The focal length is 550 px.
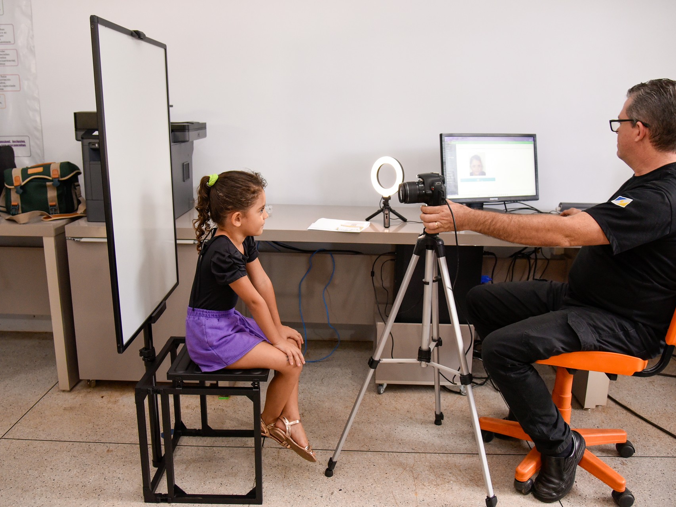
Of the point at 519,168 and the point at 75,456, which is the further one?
the point at 519,168

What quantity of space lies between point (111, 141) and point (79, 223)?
91 cm

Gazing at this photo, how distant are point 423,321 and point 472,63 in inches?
59.0

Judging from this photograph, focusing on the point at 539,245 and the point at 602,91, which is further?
the point at 602,91

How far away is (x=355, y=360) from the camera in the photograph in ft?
9.27

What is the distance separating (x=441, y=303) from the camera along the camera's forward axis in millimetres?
2538

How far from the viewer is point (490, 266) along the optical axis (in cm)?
289

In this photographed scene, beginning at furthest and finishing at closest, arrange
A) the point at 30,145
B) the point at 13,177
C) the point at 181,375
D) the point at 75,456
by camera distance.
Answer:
the point at 30,145, the point at 13,177, the point at 75,456, the point at 181,375

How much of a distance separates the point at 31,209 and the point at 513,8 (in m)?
2.43

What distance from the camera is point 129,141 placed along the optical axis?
65.5 inches

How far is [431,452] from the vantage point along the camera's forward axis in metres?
2.06

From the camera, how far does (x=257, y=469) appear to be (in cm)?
175

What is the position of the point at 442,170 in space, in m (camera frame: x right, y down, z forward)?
(0.48, -0.39, 2.52)

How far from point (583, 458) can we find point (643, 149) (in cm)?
106

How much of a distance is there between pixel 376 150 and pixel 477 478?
63.9 inches

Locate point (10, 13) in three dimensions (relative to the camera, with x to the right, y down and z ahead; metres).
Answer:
(-1.61, -1.18, 2.71)

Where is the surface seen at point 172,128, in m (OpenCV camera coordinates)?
(-0.72, -0.55, 2.39)

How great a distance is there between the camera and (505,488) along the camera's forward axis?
188 centimetres

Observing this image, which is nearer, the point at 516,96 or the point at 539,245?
the point at 539,245

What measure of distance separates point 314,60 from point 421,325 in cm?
141

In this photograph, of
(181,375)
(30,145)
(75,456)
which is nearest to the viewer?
(181,375)

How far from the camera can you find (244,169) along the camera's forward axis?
2842mm

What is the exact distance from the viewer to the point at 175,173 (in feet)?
8.05
